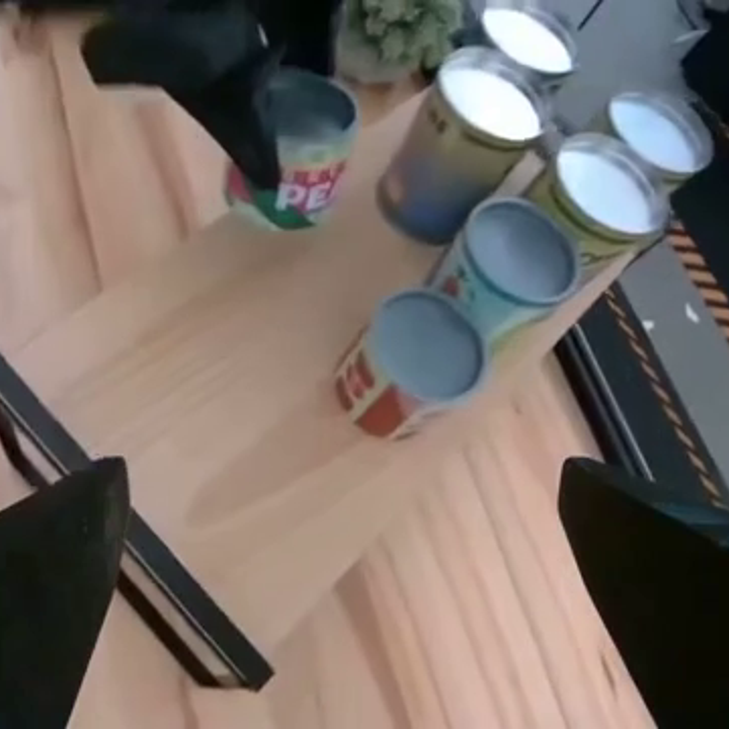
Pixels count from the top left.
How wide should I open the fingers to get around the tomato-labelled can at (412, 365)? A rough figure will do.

6cm.

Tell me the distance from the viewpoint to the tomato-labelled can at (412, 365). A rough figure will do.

32cm.

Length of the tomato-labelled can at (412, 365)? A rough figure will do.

8cm.

